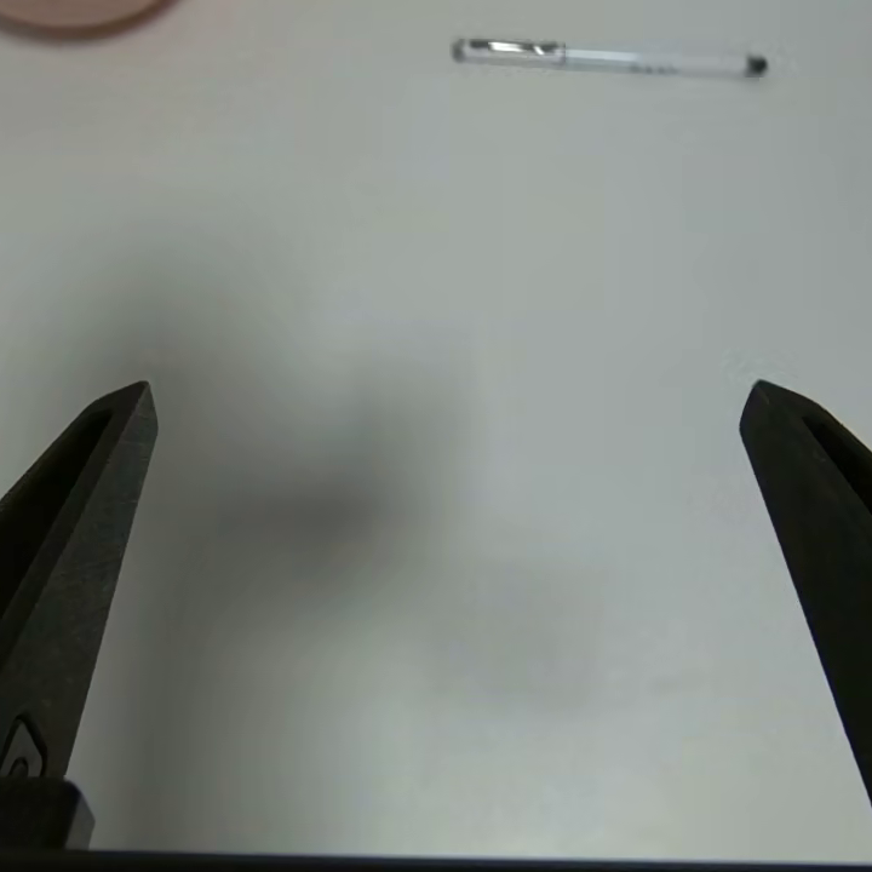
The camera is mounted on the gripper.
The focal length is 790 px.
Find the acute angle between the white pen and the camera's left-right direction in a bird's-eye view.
1°
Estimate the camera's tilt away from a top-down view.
17°
